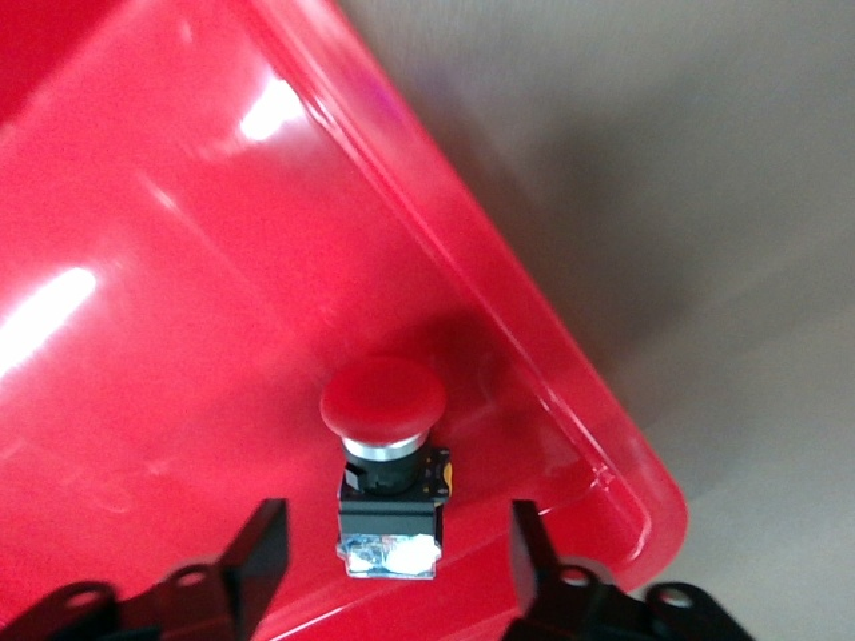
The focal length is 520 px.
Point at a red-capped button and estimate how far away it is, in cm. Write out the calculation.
Pixel: (384, 399)
Opposite edges: (321, 401), (445, 401)
Size in the image = 445 − 321 = 124 px
True size ≈ 3.9 cm
Depth = focal length × true size / size in the image = 520 × 3.9 / 124 = 16.4 cm
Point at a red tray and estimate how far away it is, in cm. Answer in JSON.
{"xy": [235, 221], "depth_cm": 15.8}
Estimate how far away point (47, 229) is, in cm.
16.1
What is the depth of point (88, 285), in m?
0.169
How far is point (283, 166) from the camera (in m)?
0.150
